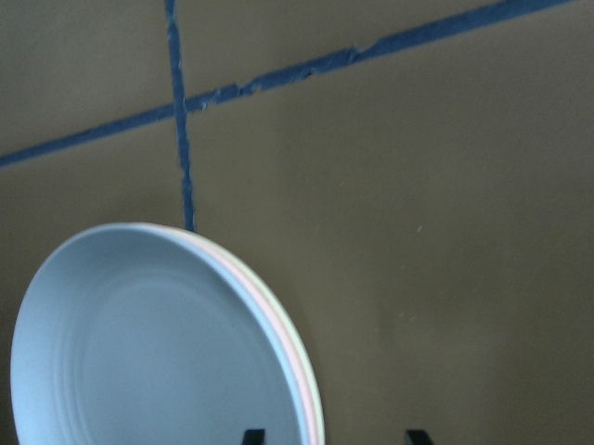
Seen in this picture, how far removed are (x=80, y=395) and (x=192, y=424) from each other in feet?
0.332

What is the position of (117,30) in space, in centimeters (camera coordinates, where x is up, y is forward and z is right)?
(14.2, 31.8, -13.4)

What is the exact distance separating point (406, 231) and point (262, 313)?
87 mm

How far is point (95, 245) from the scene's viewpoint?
0.897ft

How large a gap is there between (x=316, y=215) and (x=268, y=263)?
1.70 inches

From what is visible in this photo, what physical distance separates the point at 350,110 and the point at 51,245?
0.269 meters

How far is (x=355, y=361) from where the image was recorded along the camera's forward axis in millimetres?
238

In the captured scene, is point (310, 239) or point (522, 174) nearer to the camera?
point (522, 174)

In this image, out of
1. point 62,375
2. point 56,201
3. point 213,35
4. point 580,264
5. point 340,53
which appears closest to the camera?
point 580,264

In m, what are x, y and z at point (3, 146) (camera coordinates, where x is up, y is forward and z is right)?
(0.066, 0.379, -0.261)

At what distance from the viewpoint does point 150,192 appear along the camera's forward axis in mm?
305

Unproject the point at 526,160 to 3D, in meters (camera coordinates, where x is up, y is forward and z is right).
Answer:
(0.029, 0.204, 0.109)

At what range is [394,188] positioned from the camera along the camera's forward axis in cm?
23.1

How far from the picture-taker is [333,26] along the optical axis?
0.245 metres

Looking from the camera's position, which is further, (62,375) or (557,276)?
(62,375)

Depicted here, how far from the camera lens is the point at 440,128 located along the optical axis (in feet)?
0.724

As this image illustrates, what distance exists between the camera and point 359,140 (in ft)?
0.785

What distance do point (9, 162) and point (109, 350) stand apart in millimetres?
200

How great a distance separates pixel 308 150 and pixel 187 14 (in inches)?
5.26

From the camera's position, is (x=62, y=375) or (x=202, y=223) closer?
(x=202, y=223)

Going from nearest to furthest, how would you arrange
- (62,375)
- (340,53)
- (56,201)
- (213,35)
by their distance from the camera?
(340,53), (213,35), (62,375), (56,201)

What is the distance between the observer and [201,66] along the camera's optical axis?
285 millimetres

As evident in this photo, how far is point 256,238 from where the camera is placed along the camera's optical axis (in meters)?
0.267
